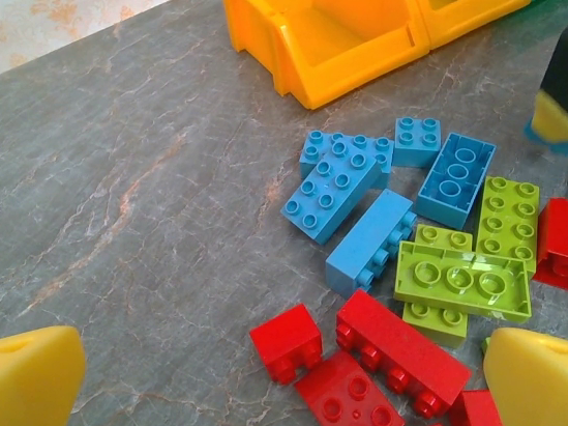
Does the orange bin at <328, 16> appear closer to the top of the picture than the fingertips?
Yes.
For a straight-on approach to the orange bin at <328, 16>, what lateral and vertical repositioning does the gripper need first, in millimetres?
Translate 46 mm to the right and 56 mm up.
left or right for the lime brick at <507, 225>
For the lime brick at <507, 225>, it's right.
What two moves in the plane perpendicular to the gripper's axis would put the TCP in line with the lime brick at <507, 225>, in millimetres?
The in-plane displacement from the gripper axis to the lime brick at <507, 225> amounts to 132 mm to the right and 48 mm down.
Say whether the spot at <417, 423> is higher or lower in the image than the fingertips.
The spot at <417, 423> is lower in the image.
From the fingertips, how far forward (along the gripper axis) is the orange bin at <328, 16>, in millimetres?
It's 407 mm.
